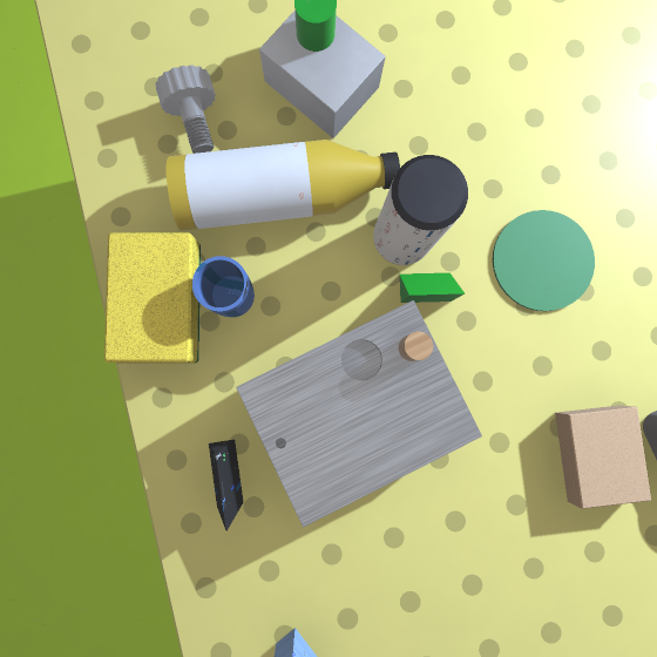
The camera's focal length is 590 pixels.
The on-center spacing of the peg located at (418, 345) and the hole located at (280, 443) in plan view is 126 mm.
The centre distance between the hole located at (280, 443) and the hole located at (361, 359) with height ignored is 90 mm.
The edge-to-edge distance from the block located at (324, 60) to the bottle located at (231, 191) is 17 mm.
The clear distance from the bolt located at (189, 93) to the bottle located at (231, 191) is 6 mm.
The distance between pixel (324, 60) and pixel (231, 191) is 136 mm.
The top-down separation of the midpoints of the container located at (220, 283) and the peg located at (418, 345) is 158 mm.
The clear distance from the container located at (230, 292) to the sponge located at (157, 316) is 7 mm.
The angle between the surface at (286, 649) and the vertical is 0 degrees.
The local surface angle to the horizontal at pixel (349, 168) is 26 degrees.
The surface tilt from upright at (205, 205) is 48 degrees.
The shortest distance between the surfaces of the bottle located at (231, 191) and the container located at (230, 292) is 35 mm.
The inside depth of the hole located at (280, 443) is 10 mm.
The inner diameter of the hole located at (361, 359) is 32 mm.
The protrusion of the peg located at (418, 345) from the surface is 32 mm.
